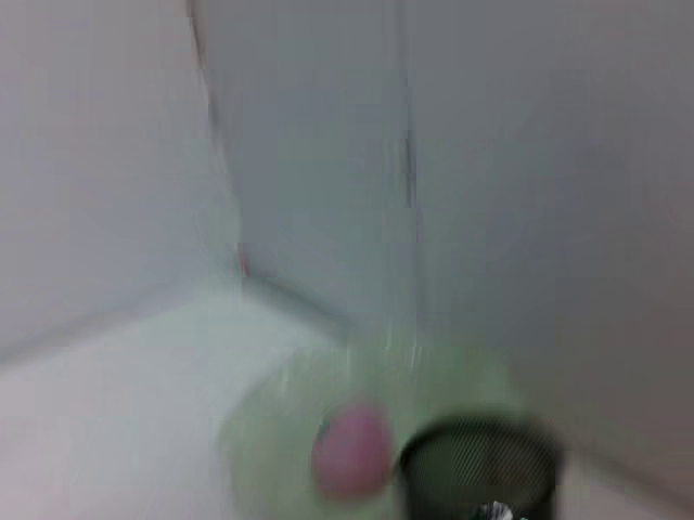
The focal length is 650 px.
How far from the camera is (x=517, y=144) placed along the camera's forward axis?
0.438 m

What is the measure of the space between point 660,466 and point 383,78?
1.137 feet

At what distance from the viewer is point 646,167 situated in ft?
1.211

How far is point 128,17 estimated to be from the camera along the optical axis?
2.470 feet

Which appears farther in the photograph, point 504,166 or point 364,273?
point 364,273

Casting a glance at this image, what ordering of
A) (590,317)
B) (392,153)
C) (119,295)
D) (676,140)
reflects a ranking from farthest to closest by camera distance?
(119,295), (392,153), (590,317), (676,140)

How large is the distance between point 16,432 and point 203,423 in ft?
0.595

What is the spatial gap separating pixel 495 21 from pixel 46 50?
1.712 ft

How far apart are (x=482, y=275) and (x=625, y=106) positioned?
180mm

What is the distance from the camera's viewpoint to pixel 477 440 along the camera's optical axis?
1.215ft

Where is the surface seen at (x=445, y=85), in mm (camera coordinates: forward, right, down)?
(476, 66, -128)

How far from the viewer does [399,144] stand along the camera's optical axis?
54.2 centimetres

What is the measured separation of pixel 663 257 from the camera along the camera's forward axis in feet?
1.246

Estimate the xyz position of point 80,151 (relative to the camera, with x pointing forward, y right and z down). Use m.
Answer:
(0.767, -0.317, -0.128)

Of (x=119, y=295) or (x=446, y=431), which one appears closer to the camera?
(x=446, y=431)

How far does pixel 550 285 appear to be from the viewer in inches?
17.96

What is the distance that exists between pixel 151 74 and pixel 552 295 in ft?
1.831

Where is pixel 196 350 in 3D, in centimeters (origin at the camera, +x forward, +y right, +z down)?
(71.0, -17.0, 9.6)

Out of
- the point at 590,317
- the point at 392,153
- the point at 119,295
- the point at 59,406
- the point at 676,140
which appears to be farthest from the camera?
the point at 119,295

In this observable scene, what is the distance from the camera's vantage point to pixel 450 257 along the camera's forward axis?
534 mm

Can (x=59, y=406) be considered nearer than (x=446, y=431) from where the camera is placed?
No

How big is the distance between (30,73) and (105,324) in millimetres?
298

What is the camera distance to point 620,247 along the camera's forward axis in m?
0.400
